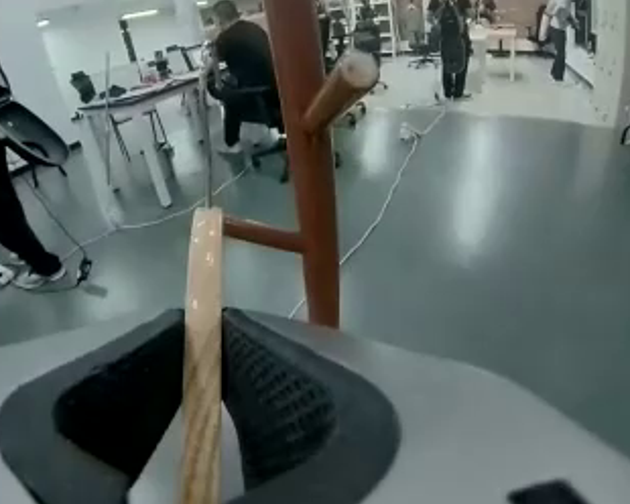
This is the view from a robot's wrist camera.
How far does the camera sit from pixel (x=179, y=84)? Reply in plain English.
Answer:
The camera sees pixel (x=179, y=84) at a depth of 1.69 m.
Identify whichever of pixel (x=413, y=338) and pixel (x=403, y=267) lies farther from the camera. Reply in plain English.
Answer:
Of pixel (x=413, y=338) and pixel (x=403, y=267), the more distant from the viewpoint is pixel (x=403, y=267).
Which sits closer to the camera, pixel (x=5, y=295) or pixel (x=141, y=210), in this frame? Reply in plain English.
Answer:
Between pixel (x=5, y=295) and pixel (x=141, y=210), the lens is nearest to pixel (x=5, y=295).
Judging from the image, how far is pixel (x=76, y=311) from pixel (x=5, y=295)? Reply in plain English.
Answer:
Measured in 3D, the distance from pixel (x=76, y=311) to pixel (x=5, y=295) is 0.59 m.
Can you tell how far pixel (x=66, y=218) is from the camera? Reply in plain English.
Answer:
Pixel (x=66, y=218) lies at roughly 1.85 m from the camera.
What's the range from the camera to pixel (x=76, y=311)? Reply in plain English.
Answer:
From where the picture was taken, pixel (x=76, y=311) is about 1.23 m away.
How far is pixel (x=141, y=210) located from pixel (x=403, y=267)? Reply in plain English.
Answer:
From pixel (x=141, y=210) to pixel (x=403, y=267) it is 1.69 m.
